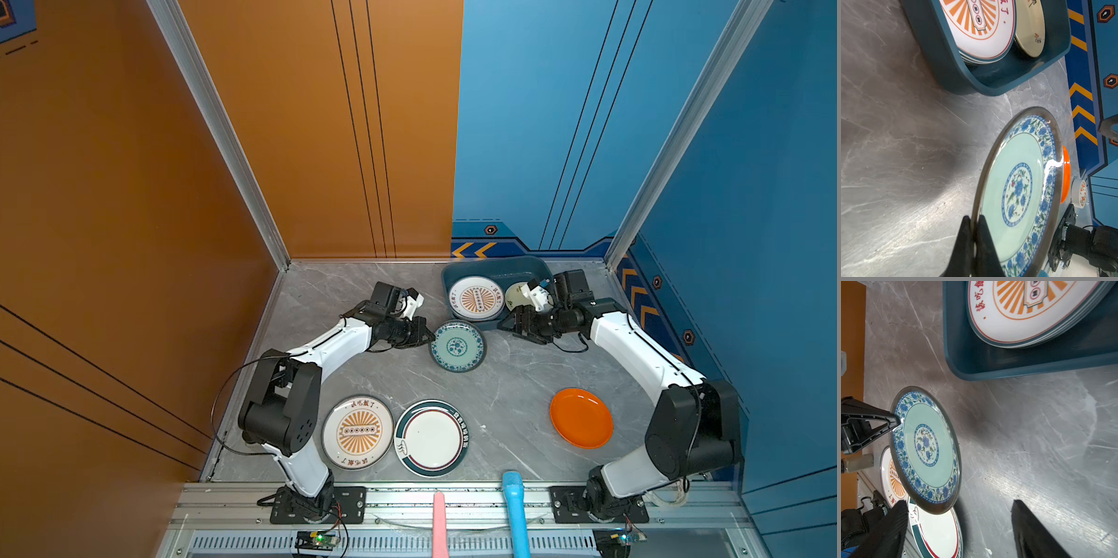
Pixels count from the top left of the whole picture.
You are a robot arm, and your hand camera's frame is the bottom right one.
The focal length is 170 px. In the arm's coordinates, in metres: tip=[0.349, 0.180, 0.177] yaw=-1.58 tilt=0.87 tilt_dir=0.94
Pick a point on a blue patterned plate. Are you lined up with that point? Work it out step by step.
Blue patterned plate: pixel (926, 450)
Spot straight below the gripper: (1044, 454)
Error right in the image ~ -0.115 m
Error up in the image ~ 0.005 m
Image right, in the arm's axes = (cos(yaw), sin(yaw)) = (cos(-1.58), sin(-1.58)) = (-0.009, -1.000)
Image up, in the arm's axes = (-sin(yaw), cos(yaw)) = (1.000, -0.009)
Move = error right * image right + error up * image up = -0.115 * (-0.009, -1.000) + 0.005 * (1.000, -0.009) = (0.006, 0.115) m
Goal = tip + move = (0.349, 0.180) + (0.006, 0.115) = (0.355, 0.295) m
Distance to move = sqrt(0.006**2 + 0.115**2) = 0.115 m
Lined up (within 0.02 m)? 0.115 >= 0.02, so no
